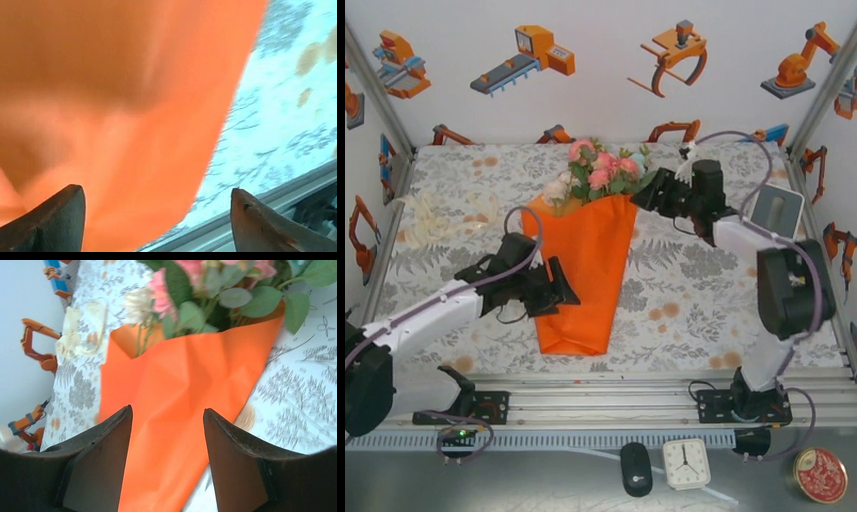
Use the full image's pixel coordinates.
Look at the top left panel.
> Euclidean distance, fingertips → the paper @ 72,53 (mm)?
74 mm
